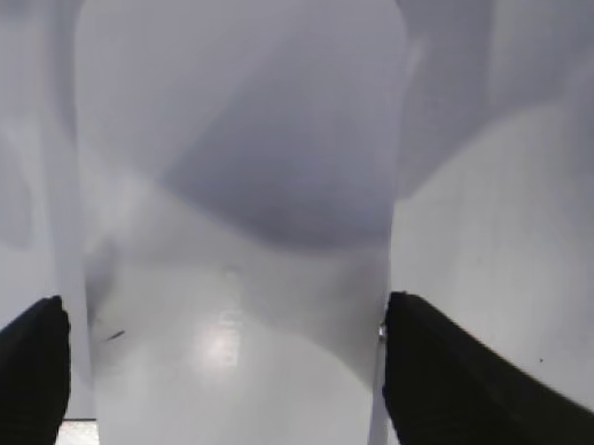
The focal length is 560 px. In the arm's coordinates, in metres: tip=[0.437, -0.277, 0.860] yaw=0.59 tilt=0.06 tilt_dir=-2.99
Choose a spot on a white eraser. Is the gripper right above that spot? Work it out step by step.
White eraser: pixel (240, 246)
Where the gripper would land: (224, 331)
Error right in the image ≈ 0.004 m
Error up in the image ≈ 0.022 m
Image right, in the arm's axes = (cos(yaw), sin(yaw)) = (cos(0.59), sin(0.59)) = (0.831, 0.556)
Image up, in the arm's axes = (-sin(yaw), cos(yaw)) = (-0.556, 0.831)
Move = error right × image right + error up × image up = 0.004 × (0.831, 0.556) + 0.022 × (-0.556, 0.831) = (-0.009, 0.021) m
Target = tip + move = (0.437, -0.277) + (-0.009, 0.021) = (0.428, -0.256) m
Distance to move = √((-0.009)² + 0.021²) = 0.023 m
Lined up (within 0.02 m)? 0.023 ≥ 0.02, so no
